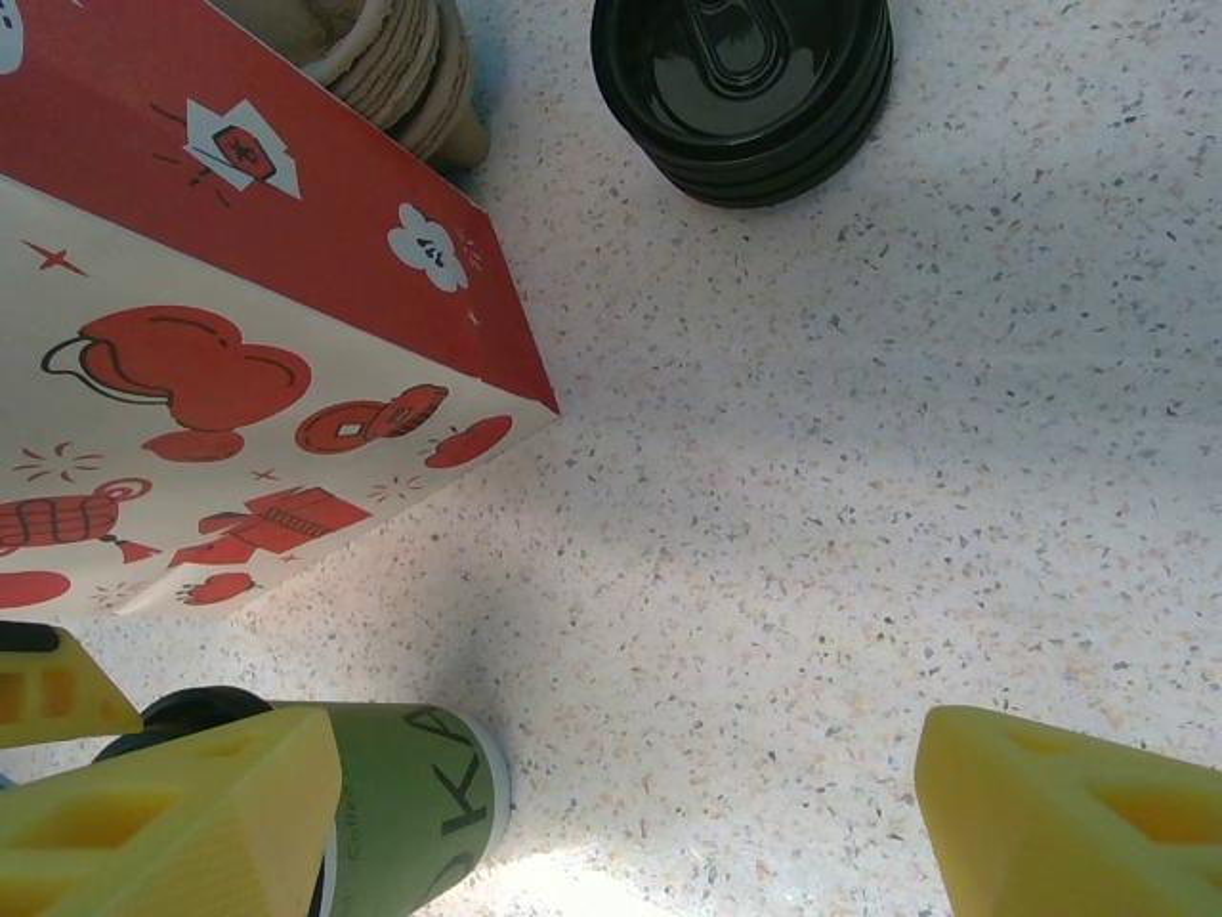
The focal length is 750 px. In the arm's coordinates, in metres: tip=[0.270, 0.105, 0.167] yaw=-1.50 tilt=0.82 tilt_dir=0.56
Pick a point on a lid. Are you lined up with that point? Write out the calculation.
Lid: pixel (707, 77)
Spot straight below the gripper: (851, 687)
Gap right in the image ≈ -0.023 m
Gap up in the image ≈ 0.196 m
Image right, in the arm's axes = (cos(yaw), sin(yaw)) = (cos(-1.50), sin(-1.50)) = (0.071, -0.997)
Image up, in the arm's axes = (-sin(yaw), cos(yaw)) = (0.997, 0.071)
Move = gap right × image right + gap up × image up = -0.023 × (0.071, -0.997) + 0.196 × (0.997, 0.071) = (0.194, 0.037) m
New position = tip + move = (0.270, 0.105) + (0.194, 0.037) = (0.464, 0.142) m
Length of the move = √(0.194² + 0.037²) = 0.197 m
Lined up (within 0.02 m)? 0.197 ≥ 0.02, so no
